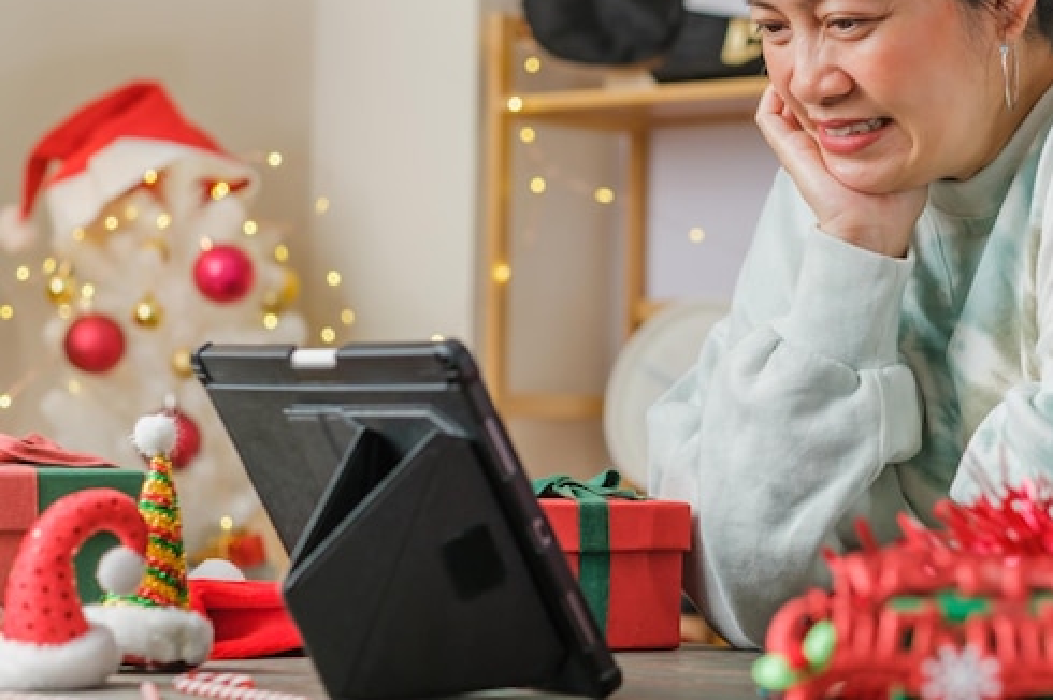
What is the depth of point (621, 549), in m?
2.167
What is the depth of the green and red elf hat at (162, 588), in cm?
202.3
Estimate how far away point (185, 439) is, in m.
3.963
